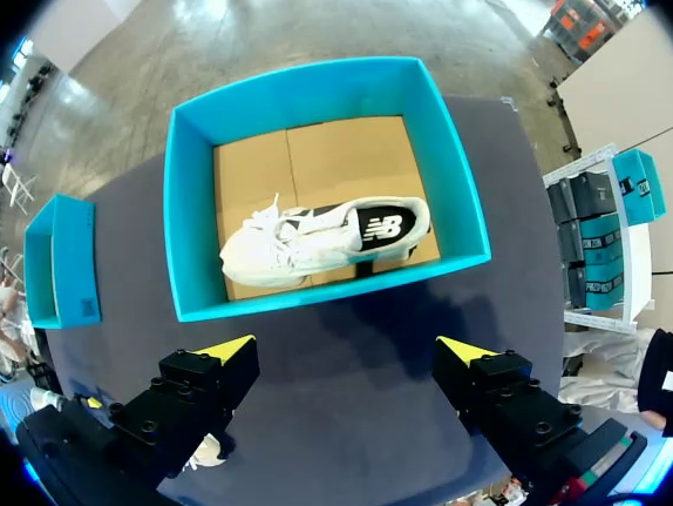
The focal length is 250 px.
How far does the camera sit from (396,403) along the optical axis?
36.6cm

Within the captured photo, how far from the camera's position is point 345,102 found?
34.8 centimetres

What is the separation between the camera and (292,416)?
36.7cm

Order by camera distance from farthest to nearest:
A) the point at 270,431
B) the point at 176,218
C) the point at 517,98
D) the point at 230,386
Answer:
the point at 517,98 > the point at 270,431 > the point at 176,218 > the point at 230,386

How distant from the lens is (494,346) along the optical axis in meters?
0.369

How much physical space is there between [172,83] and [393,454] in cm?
241.6

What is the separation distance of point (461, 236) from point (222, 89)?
1.262ft

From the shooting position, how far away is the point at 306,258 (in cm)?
28.5

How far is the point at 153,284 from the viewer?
1.261ft

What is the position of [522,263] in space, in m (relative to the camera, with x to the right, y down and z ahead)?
(0.359, 0.021, 0.379)

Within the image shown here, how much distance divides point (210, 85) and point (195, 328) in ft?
5.565

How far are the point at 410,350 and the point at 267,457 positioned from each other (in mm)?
366

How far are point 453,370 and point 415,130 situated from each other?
0.376 m

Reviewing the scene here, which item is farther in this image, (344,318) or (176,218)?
(344,318)

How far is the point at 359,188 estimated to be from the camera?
386 mm

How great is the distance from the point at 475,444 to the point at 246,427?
48.0cm

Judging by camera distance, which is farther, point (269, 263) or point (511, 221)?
point (511, 221)

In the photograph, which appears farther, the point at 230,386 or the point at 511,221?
the point at 511,221

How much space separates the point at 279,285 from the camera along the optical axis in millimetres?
349

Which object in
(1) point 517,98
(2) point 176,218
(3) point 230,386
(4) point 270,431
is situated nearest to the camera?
(3) point 230,386

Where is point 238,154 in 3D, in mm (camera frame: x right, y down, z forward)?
(-175, -174, 390)

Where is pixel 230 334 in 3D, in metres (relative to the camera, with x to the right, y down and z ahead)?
(-0.182, 0.137, 0.378)

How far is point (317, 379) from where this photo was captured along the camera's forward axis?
1.218 feet
